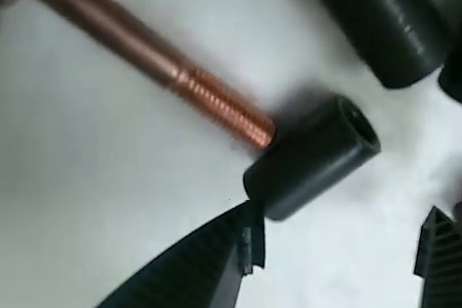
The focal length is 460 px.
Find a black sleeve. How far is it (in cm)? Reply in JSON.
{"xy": [311, 158], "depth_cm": 11.2}
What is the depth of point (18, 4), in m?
0.105
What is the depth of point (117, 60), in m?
0.112
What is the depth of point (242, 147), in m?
0.125
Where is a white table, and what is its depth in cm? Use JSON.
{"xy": [55, 193], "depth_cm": 13.8}
